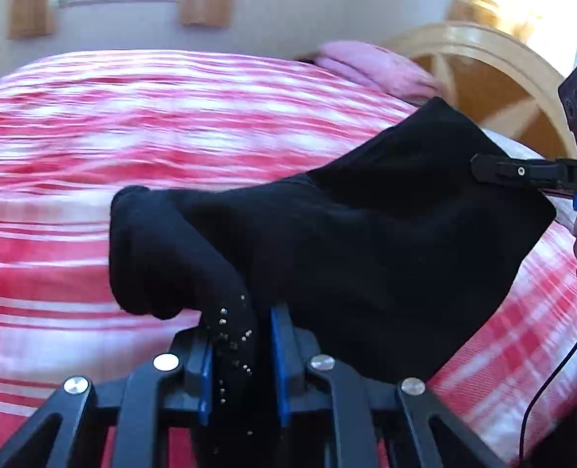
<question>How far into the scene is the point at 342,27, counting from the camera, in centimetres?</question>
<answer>around 204.1 centimetres</answer>
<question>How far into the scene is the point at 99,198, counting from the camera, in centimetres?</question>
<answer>around 26.5 centimetres</answer>
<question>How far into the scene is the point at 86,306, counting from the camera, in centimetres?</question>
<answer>around 17.8 centimetres</answer>
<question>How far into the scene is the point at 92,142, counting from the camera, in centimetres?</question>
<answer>around 34.9 centimetres</answer>
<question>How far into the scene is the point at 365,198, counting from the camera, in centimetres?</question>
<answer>around 18.3 centimetres</answer>
